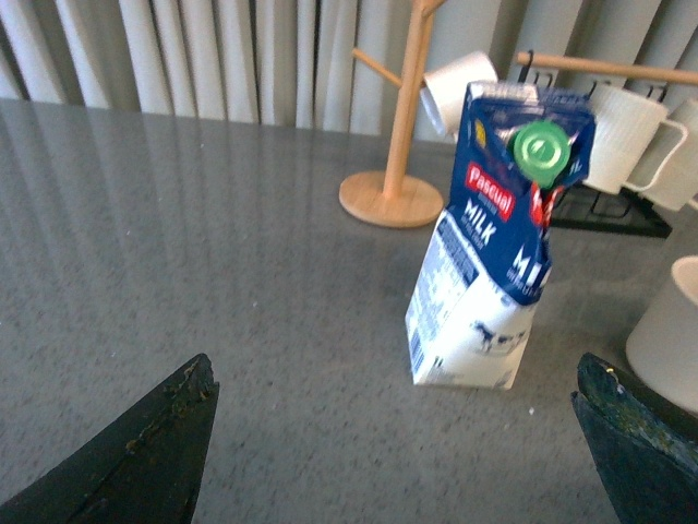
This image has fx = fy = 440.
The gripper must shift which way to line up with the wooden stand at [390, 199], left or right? right
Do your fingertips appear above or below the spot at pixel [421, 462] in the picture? above
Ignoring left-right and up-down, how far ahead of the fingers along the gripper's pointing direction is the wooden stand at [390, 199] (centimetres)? 41.3
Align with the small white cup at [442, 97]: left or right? right
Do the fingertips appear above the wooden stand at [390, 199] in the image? no
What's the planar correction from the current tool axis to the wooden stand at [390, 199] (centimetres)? right: 4.2, down: 11.8
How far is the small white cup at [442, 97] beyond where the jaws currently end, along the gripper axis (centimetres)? 38.0
